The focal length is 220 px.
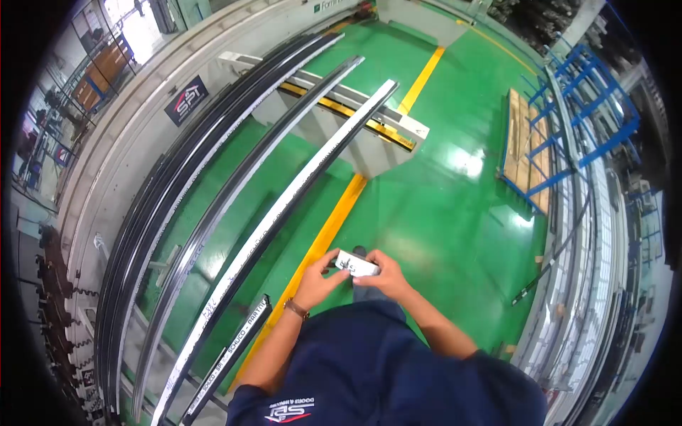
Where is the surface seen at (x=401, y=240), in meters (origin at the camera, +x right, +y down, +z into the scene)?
(0.385, 0.181, 1.490)

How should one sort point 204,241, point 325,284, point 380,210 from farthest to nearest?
point 380,210, point 204,241, point 325,284

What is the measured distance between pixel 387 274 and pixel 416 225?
41.66 inches

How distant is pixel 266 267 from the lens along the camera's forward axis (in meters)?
1.47

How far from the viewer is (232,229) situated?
1713 millimetres

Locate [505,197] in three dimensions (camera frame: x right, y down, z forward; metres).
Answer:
(1.650, -0.178, 1.832)

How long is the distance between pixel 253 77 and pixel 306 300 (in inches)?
44.40

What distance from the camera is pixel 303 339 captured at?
1.291 feet

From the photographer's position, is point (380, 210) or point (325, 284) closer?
point (325, 284)

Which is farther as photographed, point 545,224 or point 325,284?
point 545,224

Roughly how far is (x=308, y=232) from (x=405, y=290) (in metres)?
1.15

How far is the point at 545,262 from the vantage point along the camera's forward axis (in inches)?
64.76

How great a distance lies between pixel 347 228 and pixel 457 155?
1.39 m

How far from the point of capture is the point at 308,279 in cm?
46.8

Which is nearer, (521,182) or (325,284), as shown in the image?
(325,284)

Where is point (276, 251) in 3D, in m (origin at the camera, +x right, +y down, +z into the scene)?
(-0.523, 0.270, 1.569)

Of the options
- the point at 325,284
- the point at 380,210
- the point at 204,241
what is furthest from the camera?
the point at 380,210

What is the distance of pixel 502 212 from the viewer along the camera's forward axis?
1.78 m

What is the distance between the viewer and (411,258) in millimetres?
1449

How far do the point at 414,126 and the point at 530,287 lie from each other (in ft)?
7.01

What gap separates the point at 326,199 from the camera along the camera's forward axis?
5.311ft

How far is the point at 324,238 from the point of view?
1.54 metres

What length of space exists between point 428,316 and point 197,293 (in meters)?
1.82
